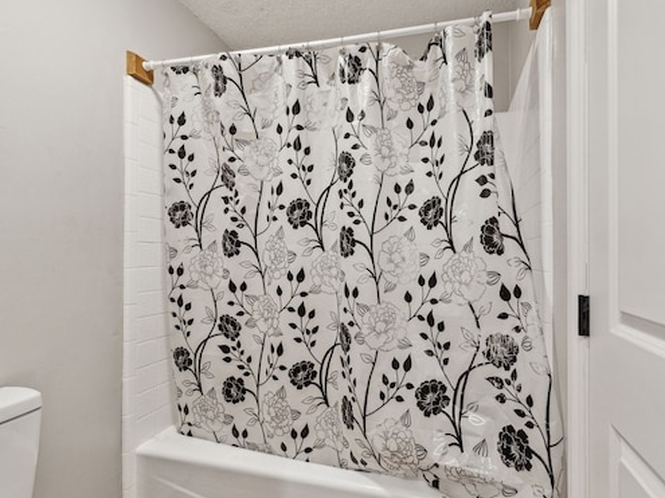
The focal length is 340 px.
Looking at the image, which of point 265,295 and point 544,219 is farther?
point 265,295

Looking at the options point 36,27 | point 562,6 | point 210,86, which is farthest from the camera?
point 210,86

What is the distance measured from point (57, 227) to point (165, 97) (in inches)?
27.2

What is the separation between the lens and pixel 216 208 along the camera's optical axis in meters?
1.44

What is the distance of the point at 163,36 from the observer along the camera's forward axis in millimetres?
1608

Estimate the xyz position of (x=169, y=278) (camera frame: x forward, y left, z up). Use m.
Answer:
(1.51, 0.68, -0.13)

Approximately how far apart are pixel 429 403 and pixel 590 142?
87 cm

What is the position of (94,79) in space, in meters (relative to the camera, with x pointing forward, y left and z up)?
(1.34, 0.85, 0.61)

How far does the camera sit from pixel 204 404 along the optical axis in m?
1.46

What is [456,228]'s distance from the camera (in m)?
1.08

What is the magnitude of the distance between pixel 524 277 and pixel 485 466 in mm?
599

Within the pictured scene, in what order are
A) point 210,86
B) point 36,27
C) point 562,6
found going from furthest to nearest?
point 210,86 > point 36,27 > point 562,6

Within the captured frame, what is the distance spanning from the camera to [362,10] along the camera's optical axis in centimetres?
165

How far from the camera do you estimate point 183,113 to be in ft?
4.96

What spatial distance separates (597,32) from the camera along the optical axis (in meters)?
0.68

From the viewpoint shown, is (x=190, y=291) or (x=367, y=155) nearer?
(x=367, y=155)

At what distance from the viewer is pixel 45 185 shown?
118 centimetres

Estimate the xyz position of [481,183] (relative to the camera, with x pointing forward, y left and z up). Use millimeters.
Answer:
(1044, -480, 208)

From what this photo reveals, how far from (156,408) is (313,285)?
90cm

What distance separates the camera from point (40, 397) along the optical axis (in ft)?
3.48

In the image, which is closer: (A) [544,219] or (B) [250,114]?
(A) [544,219]

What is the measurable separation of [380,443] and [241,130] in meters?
1.28

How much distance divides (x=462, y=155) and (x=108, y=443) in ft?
5.46
